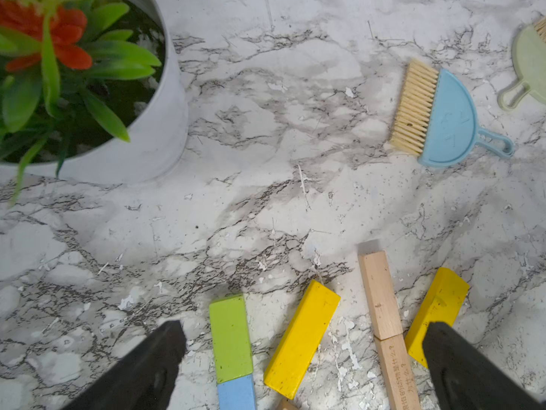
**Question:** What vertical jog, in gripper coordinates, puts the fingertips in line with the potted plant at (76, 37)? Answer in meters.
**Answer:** up: 0.093

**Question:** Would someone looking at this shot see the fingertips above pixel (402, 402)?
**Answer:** Yes

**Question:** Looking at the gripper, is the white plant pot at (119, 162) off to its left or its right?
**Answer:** left

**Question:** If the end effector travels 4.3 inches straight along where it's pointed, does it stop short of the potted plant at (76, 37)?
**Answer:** No

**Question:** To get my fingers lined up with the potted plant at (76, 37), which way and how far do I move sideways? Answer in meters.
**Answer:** left: 0.090

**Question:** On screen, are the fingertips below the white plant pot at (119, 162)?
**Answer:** Yes

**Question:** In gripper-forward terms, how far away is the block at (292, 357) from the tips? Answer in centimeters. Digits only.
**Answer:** 7.5

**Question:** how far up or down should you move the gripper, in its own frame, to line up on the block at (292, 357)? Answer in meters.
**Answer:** down: 0.138

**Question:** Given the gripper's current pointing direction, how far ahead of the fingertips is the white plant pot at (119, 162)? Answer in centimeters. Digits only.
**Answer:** 8.0

